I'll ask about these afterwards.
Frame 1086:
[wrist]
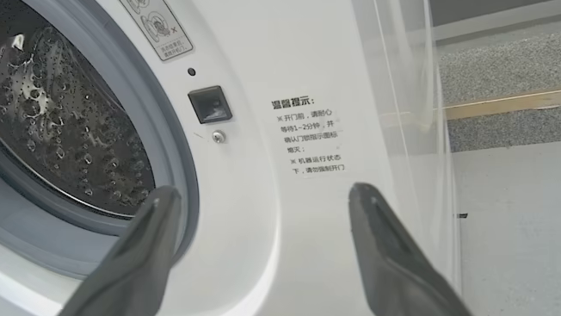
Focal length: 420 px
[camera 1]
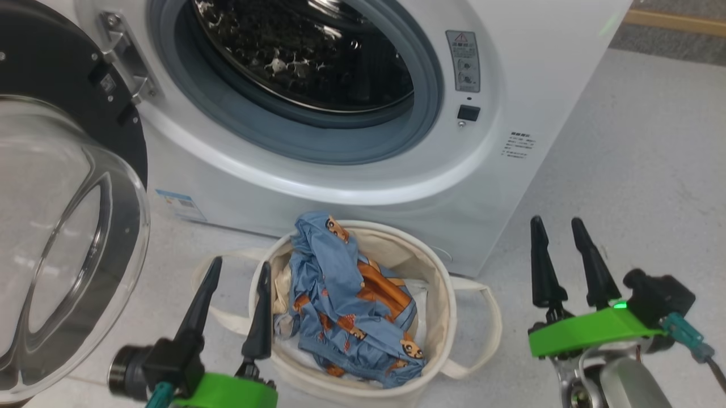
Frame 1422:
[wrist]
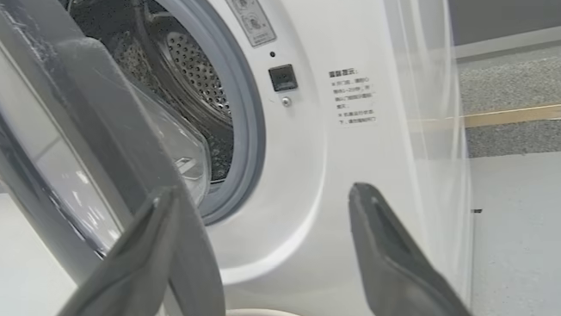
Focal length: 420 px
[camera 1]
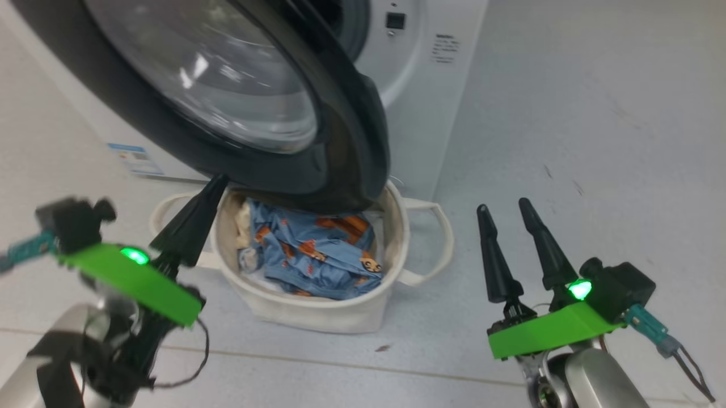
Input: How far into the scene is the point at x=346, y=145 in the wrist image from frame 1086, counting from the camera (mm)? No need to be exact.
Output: 221 millimetres
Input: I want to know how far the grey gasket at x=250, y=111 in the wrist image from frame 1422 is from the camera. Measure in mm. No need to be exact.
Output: 402 millimetres
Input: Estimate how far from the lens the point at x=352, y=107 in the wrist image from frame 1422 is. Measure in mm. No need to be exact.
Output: 343 millimetres
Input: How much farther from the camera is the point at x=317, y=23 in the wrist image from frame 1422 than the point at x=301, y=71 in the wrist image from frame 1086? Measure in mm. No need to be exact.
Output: 113 millimetres
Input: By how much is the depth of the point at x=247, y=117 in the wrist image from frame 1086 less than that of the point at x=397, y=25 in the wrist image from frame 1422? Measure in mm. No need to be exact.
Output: 82 millimetres
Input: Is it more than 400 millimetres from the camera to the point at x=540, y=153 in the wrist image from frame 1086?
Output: yes
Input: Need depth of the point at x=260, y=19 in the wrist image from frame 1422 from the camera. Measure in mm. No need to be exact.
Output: 350 millimetres
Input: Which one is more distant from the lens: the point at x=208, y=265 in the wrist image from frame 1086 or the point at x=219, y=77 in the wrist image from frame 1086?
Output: the point at x=208, y=265 in the wrist image from frame 1086
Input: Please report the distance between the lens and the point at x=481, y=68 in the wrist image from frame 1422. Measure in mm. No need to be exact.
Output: 1173 millimetres
